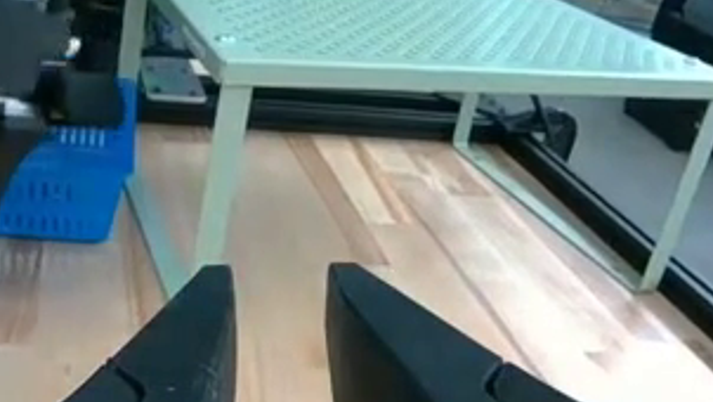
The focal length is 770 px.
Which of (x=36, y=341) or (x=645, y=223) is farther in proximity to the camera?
(x=645, y=223)

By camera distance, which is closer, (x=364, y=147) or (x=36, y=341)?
(x=36, y=341)

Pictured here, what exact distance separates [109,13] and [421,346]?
552mm

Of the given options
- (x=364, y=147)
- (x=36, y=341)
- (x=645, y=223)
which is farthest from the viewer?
(x=364, y=147)

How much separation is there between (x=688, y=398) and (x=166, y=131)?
404 mm

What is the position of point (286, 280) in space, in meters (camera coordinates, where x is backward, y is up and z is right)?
(-0.467, -0.048, -0.044)

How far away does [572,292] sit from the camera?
0.53 meters

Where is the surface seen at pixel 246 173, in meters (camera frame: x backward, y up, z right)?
(-0.576, 0.021, -0.084)

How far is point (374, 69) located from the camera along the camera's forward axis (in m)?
0.37

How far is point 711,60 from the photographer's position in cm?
346.0

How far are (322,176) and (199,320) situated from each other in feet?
1.71

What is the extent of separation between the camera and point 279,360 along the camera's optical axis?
400 mm

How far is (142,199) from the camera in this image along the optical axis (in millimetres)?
510

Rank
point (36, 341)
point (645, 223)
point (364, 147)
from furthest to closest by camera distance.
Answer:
1. point (364, 147)
2. point (645, 223)
3. point (36, 341)

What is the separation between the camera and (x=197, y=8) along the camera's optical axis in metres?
0.40

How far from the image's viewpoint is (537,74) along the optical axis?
41.5cm

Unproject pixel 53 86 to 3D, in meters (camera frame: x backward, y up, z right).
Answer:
(-0.356, 0.056, -0.148)

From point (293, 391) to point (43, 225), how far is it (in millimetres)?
181

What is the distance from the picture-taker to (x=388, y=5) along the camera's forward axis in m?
0.49

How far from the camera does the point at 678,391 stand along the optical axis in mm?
460

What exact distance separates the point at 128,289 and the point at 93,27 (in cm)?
25.6

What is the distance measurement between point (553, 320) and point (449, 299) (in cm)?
6.3
